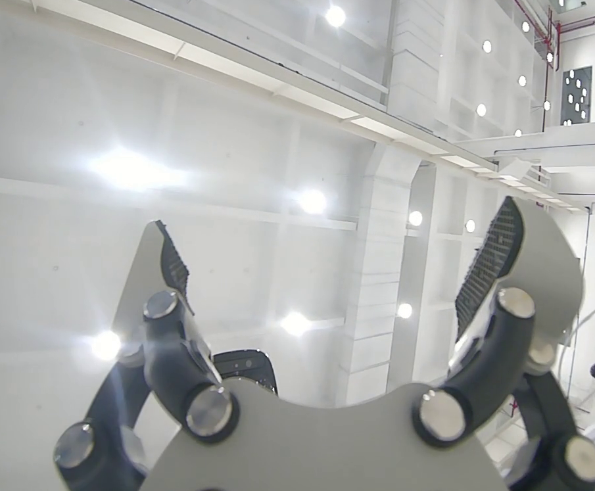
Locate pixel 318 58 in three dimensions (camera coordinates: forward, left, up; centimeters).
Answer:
(401.8, -31.7, 259.0)

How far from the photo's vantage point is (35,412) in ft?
10.835

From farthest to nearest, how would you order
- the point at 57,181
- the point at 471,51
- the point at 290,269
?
1. the point at 471,51
2. the point at 290,269
3. the point at 57,181

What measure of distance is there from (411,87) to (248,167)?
2.867 metres

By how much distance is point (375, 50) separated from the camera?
4.576 metres

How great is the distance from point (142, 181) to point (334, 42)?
10.709 feet

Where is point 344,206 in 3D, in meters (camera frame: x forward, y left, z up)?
(4.644, -0.752, 0.591)

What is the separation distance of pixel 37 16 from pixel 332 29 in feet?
11.568

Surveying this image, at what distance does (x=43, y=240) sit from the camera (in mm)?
3071

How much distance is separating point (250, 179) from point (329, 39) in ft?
7.801

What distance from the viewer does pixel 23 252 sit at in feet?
9.918

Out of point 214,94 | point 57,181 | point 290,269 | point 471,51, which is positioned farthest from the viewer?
point 471,51

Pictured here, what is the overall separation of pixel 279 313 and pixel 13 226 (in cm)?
303.1

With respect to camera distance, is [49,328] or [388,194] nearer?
[49,328]

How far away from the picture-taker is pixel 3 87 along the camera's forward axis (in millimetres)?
2651

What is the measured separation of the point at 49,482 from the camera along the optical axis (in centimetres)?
348.5

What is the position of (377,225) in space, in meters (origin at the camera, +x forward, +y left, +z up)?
(4.671, -1.245, 0.308)

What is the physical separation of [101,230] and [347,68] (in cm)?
379.4

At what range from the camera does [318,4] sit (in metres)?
3.966

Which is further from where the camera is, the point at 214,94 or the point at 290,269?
the point at 290,269

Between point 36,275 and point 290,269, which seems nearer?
point 36,275

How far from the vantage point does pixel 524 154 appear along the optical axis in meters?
4.669

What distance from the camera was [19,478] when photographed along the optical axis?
3357 millimetres
